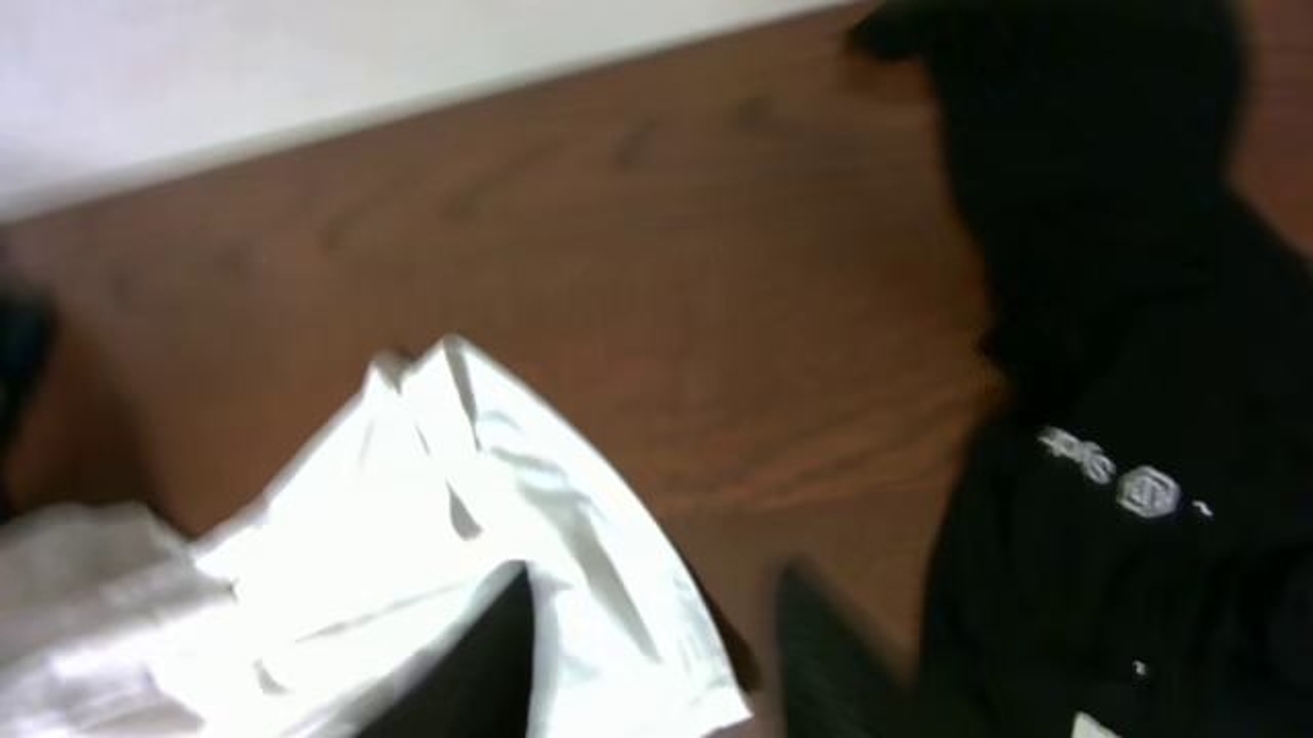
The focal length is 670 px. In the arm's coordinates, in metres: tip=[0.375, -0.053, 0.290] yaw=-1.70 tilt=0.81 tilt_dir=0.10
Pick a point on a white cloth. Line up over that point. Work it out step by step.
White cloth: at (249, 634)
Where the gripper would land: (773, 611)
Gap right in the picture ≈ -0.334 m
Gap up in the picture ≈ -0.018 m
Picture right, in the arm's axes = (cos(yaw), sin(yaw)) = (cos(-1.70), sin(-1.70)) = (-0.129, -0.992)
Picture up, in the arm's axes = (-sin(yaw), cos(yaw)) = (0.992, -0.129)
Move = gap right × picture right + gap up × picture up = -0.334 × (-0.129, -0.992) + (-0.018) × (0.992, -0.129) = (0.025, 0.334) m
Target = tip + move = (0.375, -0.053) + (0.025, 0.334) = (0.400, 0.281) m
Distance to move = √(0.025² + 0.334²) = 0.335 m
Already lined up (within 0.02 m)? 0.335 ≥ 0.02, so no
